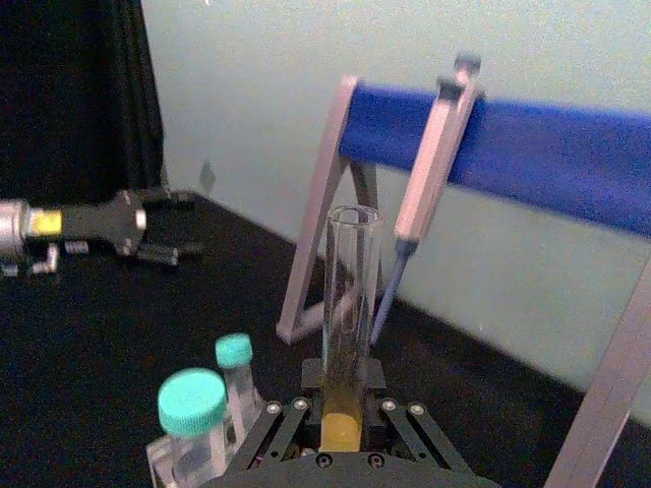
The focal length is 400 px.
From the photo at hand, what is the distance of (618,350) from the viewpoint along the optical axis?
23.2 centimetres

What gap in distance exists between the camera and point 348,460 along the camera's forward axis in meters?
0.10

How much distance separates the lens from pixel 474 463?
31.4cm

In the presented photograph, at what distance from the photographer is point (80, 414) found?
0.34 metres

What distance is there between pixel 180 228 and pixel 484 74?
1.774ft

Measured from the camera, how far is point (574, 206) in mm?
250

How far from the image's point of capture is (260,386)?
377 millimetres

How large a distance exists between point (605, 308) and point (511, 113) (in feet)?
0.71

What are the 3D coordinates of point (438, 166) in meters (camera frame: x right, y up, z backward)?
(0.084, 0.057, -0.291)

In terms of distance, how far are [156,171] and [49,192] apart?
230mm

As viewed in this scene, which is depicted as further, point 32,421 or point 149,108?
point 149,108

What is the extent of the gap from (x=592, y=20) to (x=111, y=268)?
61.3cm

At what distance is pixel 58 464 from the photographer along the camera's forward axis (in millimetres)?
293

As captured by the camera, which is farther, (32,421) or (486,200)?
(486,200)

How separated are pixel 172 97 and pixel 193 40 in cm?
16.0

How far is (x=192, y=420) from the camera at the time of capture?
0.633ft

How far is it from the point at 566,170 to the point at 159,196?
370 millimetres

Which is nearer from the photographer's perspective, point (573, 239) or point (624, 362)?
point (624, 362)

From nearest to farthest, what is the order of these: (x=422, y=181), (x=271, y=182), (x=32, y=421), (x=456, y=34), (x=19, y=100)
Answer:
(x=422, y=181) < (x=32, y=421) < (x=456, y=34) < (x=271, y=182) < (x=19, y=100)

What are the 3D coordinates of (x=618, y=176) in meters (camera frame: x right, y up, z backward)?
(0.173, 0.040, -0.232)

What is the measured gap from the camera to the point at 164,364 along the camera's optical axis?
39.6cm

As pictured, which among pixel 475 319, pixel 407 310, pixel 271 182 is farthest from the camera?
pixel 271 182

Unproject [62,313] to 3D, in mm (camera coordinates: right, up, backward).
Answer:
(-304, -81, -464)
